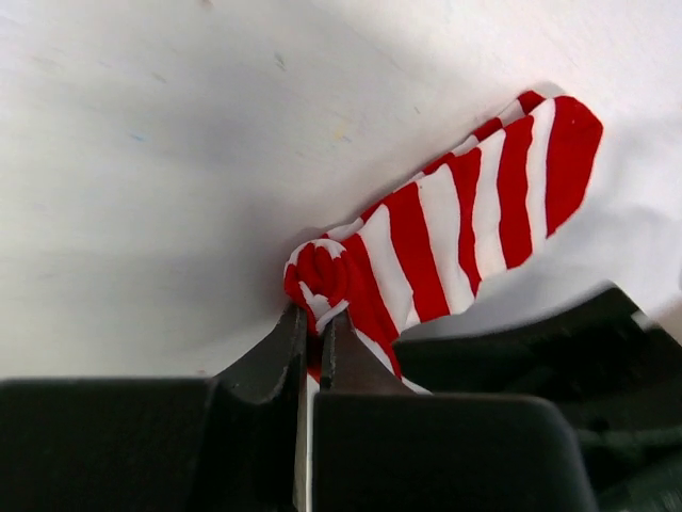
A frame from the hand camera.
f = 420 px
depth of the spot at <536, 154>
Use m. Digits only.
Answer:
0.186
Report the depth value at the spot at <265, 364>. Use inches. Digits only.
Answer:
3.4
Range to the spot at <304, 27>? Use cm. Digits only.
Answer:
12.4
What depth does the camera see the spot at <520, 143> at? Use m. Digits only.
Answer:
0.181
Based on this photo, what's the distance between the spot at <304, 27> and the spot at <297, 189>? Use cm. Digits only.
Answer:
5.1
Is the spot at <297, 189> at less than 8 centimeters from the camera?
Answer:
No
